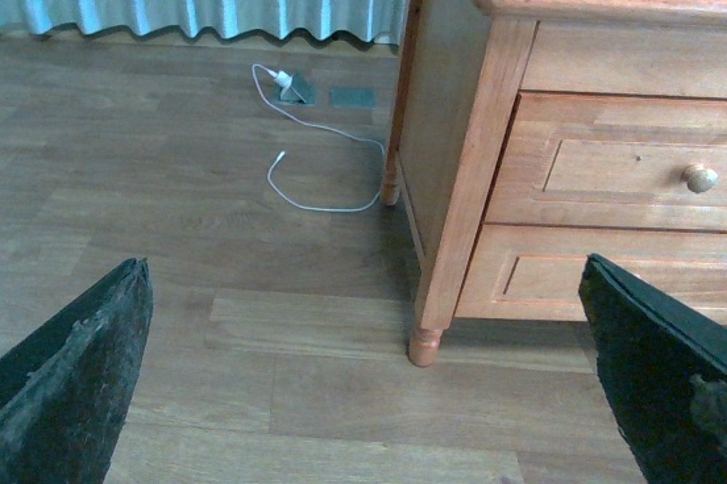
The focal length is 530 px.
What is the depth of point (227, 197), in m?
1.020
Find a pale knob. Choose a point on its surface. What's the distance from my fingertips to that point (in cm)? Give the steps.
Where the fingertips would meet: at (351, 286), depth ≈ 10.2 cm
Pale knob: at (698, 178), depth ≈ 50.1 cm
Forward = object depth − fingertip depth = 50.1 − 10.2 = 39.9 cm
Right of the fingertips ≈ 37.0 cm
Down from the fingertips ≈ -1.9 cm
Straight-line distance = √(forward² + right² + down²) = √(39.9² + 37.0² + (-1.9)²) = 54.4 cm
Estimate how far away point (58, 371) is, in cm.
7.1
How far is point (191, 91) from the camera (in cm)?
139.7
